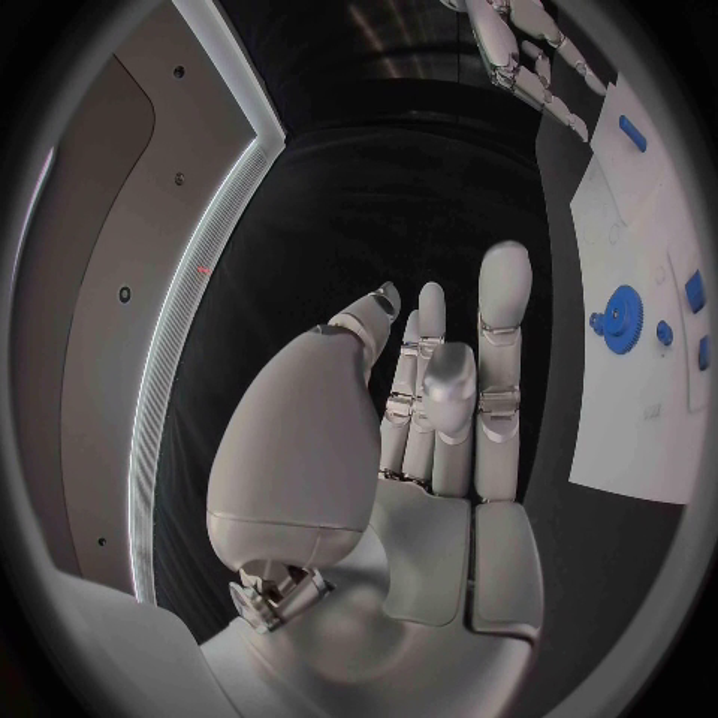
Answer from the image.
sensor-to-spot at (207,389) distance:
871 millimeters
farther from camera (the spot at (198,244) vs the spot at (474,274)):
The spot at (198,244)
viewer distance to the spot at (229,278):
1003 millimeters
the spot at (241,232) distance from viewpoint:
1086 millimeters
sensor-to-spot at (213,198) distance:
994 millimeters
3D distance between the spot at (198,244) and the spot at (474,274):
1543 millimeters
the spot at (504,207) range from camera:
543 millimeters
